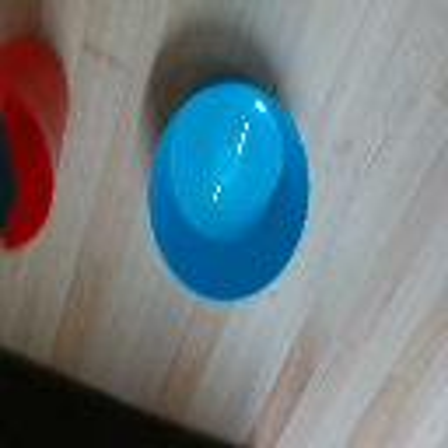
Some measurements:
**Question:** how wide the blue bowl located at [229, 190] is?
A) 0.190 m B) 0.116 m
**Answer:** B

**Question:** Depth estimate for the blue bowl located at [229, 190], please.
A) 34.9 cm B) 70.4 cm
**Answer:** A

